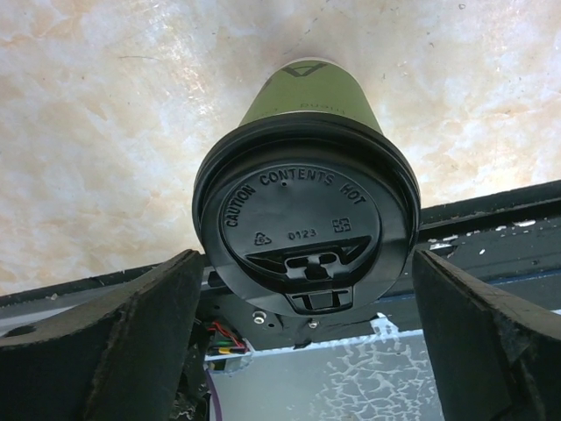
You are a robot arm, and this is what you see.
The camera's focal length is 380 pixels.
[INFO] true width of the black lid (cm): 8.1
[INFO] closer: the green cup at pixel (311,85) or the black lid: black lid
